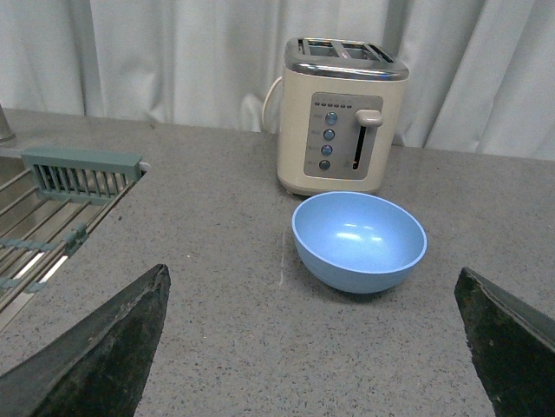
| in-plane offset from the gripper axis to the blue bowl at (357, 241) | right by 8.7 centimetres / down by 16.9 centimetres |
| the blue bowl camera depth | 41.5 centimetres |
